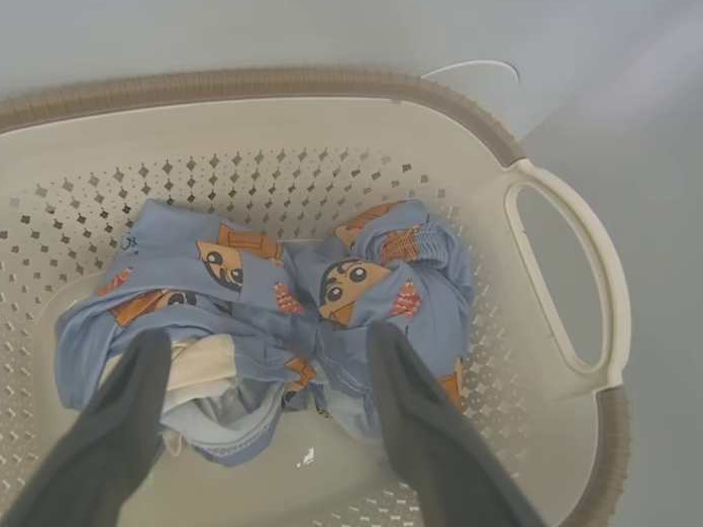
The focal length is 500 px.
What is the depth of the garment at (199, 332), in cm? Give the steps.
Real size ~ 12.4 cm
Edge pixels: (95, 294), (313, 375)
Size in pixels = sqrt((313 - 95)**2 + (375 - 294)**2) = 233 px
Depth = focal length * real size / size in pixels = 500 * 12.4 / 233 = 26.6 cm
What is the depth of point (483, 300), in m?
0.282
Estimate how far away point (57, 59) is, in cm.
19.6
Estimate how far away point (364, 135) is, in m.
0.269
